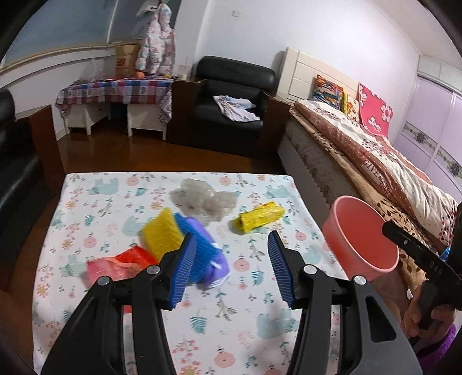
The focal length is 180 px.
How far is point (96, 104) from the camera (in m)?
1.24
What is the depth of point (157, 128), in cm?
136.1
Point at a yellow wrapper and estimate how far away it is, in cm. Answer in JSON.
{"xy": [268, 213], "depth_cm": 29.6}
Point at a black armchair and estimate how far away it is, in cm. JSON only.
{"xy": [198, 124], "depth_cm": 128.2}
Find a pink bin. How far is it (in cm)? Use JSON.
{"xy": [352, 229], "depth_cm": 40.9}
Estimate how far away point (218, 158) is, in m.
1.37
